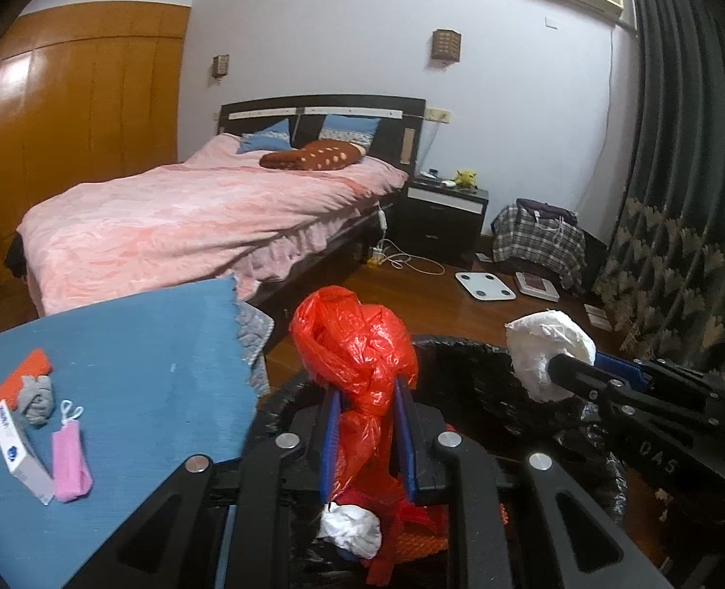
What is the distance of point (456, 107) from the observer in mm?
1674

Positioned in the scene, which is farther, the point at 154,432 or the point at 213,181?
the point at 213,181

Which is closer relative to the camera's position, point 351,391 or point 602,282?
point 351,391

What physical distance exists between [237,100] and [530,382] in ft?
10.10

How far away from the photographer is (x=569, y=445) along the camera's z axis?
0.711ft

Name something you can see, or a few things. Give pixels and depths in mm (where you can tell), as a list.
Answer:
- small box [17,442]
- grey wad [36,398]
- pink bed [196,217]: 705 mm
- blue-covered table [137,364]: 274 mm
- crumpled red plastic bag [352,344]: 113 mm
- nightstand [446,217]: 1680 mm

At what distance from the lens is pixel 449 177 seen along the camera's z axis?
1.90 m

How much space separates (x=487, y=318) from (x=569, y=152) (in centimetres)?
134.5

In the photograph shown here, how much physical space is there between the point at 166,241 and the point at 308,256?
1.927 feet

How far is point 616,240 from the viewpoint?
1316 millimetres

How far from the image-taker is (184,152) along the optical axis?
271.4 cm

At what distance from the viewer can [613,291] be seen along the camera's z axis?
53.57 inches

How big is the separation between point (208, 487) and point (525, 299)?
1754 millimetres

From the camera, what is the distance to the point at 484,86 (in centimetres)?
153.4

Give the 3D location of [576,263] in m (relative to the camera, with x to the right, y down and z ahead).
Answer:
(1.357, -0.209, 1.553)

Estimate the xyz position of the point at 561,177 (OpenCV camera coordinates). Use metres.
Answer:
(1.327, -0.801, 1.586)

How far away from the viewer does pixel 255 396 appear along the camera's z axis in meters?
0.29

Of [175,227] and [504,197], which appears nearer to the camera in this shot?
[175,227]
